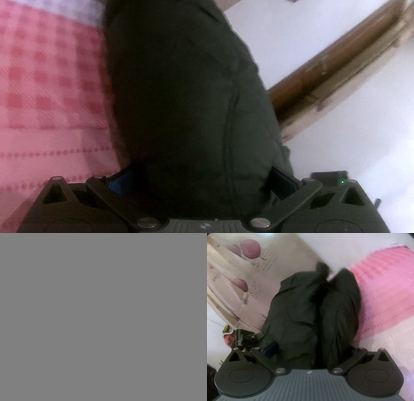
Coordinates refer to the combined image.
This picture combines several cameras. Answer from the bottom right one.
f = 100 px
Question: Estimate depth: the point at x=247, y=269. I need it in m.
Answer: Around 0.403 m

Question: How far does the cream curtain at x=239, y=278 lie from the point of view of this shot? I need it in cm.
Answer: Around 42.0 cm

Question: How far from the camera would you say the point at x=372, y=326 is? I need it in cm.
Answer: Around 12.7 cm

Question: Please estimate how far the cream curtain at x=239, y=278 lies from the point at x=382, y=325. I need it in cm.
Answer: Around 67.1 cm

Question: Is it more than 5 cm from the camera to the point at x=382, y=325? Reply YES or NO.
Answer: YES

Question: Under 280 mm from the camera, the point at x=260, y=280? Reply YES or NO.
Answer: NO

